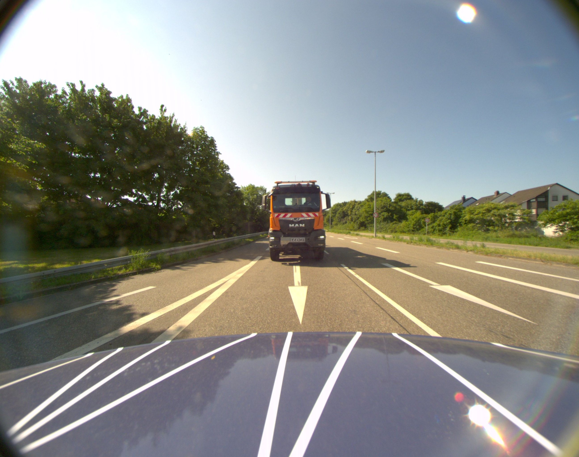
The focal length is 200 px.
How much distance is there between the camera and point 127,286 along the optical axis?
6.32 metres

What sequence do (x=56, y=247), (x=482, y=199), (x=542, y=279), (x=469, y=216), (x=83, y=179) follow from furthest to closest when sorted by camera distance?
(x=482, y=199) > (x=469, y=216) > (x=56, y=247) > (x=83, y=179) > (x=542, y=279)

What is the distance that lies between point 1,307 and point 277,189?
7.89m

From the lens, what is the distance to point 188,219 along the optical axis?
20.5 metres

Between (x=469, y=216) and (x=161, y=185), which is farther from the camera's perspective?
(x=469, y=216)

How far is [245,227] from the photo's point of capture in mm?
39597

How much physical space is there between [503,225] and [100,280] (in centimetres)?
3877

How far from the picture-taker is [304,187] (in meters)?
8.75

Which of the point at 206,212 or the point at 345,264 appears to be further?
the point at 206,212

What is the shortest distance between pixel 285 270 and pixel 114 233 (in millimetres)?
17951

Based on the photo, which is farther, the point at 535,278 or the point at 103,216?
the point at 103,216

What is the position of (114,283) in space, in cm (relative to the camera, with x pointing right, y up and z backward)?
(-577, -173, -668)

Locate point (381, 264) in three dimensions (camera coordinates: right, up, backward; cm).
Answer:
(385, -142, -859)

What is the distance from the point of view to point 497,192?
57823 millimetres

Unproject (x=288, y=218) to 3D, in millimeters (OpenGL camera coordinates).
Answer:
(-69, 517, -8273)

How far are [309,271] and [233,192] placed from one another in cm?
2333

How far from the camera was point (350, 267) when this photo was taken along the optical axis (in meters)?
8.12

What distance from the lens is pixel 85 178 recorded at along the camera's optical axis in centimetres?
1336

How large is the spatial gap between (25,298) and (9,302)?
28 cm

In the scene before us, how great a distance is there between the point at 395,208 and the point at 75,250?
5498cm

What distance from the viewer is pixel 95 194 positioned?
15.2 metres

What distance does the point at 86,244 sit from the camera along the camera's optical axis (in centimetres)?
1577

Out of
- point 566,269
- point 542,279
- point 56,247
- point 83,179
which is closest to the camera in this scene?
point 542,279
